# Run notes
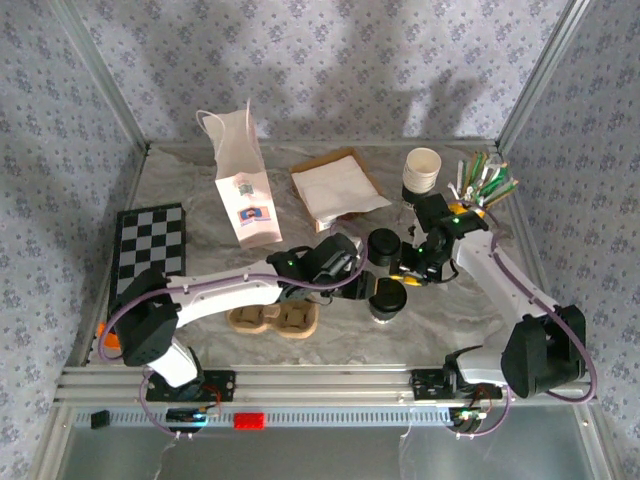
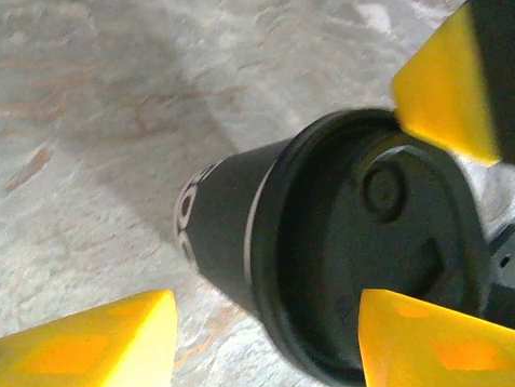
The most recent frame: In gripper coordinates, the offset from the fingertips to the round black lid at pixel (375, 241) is 0.030 m right, 0.000 m up and 0.026 m forward.
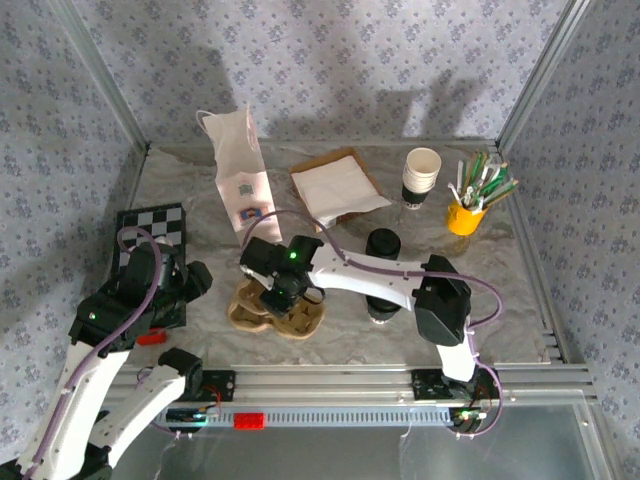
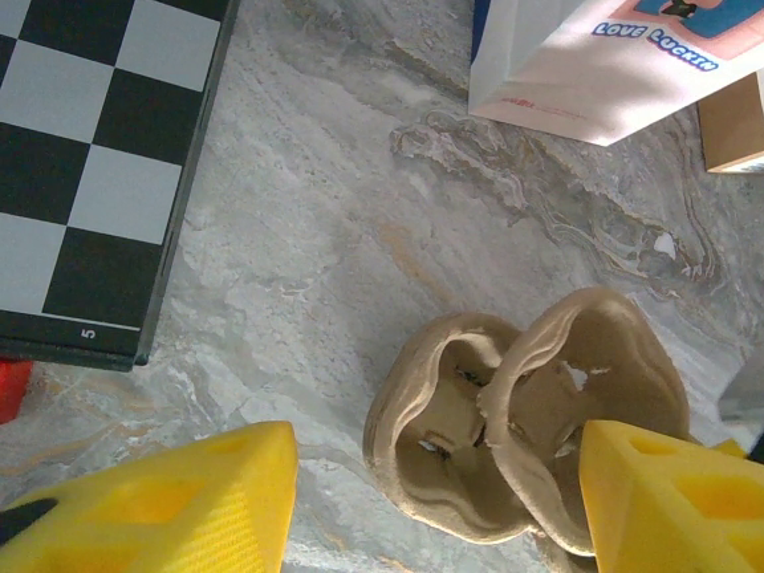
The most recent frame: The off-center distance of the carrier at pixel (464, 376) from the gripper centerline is 0.016 m right.
